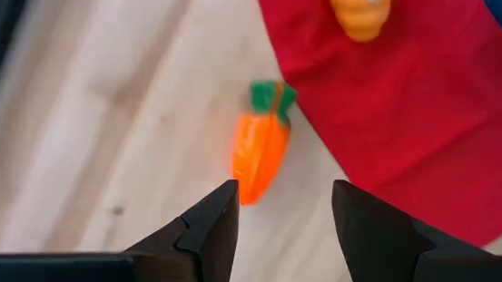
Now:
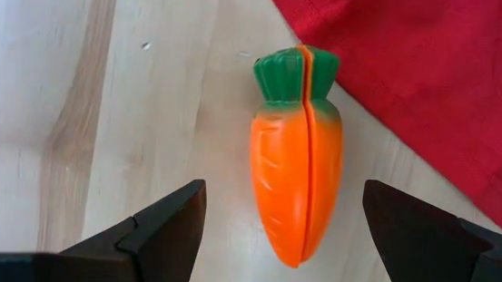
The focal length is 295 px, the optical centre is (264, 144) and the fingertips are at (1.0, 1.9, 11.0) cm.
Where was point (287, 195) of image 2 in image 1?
[250, 162]
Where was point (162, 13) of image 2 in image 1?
[208, 38]
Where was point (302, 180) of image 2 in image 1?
[259, 155]
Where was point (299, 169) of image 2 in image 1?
[259, 147]
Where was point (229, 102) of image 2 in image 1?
[230, 98]
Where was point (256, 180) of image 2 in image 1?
[235, 150]
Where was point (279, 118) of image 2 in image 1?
[256, 117]
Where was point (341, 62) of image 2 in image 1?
[299, 95]
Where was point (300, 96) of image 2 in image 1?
[270, 108]
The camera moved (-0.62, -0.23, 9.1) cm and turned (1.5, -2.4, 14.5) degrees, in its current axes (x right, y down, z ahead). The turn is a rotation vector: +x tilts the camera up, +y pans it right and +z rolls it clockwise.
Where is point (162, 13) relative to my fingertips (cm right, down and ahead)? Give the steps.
In image 1: (208, 38)
Lens distortion: small
Without the rotation = (208, 38) rotated by (-1.5, 2.4, -14.5) degrees = (198, 63)
Disparity in y = 63 - 13 = 50 px
Pixels from centre = 63 - 144 = -81 px
Depth = (focal length * move down - pixels from centre * move ahead) / disparity = (295 * (-0.23) - (-81) * 9.1) / 50 = (-67.85 - (-737.1)) / 50 = 669.25 / 50 = 13.4 cm
Right of the camera = (x - centre x) * depth / focal length = (162 - 264) * 13.4 / 295 = -4.6 cm
Down from the camera = (y - centre y) * depth / focal length = (13 - 144) * 13.4 / 295 = -6.0 cm
From the fingertips = (right, down, depth) - fingertips = (-4.6, -6.0, 13.4) - (1.0, 1.9, 11.0) = (-5.6, -7.9, 2.4) cm
Between the fingers? no
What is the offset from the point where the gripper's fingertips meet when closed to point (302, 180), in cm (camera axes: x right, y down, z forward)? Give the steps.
In image 1: (259, 155)
Lens distortion: small
Without the rotation = (259, 155) rotated by (-1.5, 2.4, -14.5) degrees = (275, 162)
Disparity in x = 275 - 302 = -27 px
Pixels from centre = 275 - 264 = 11 px
Depth = (focal length * move right - pixels from centre * move ahead) / disparity = (295 * (-0.62) - 11 * 9.1) / (-27) = (-182.9 - 100.1) / (-27) = -283 / (-27) = 10.5 cm
Right of the camera = (x - centre x) * depth / focal length = (302 - 264) * 10.5 / 295 = 1.4 cm
Down from the camera = (y - centre y) * depth / focal length = (180 - 144) * 10.5 / 295 = 1.3 cm
From the fingertips = (right, down, depth) - fingertips = (1.4, 1.3, 10.5) - (1.0, 1.9, 11.0) = (0.4, -0.6, -0.5) cm
Between the fingers? yes
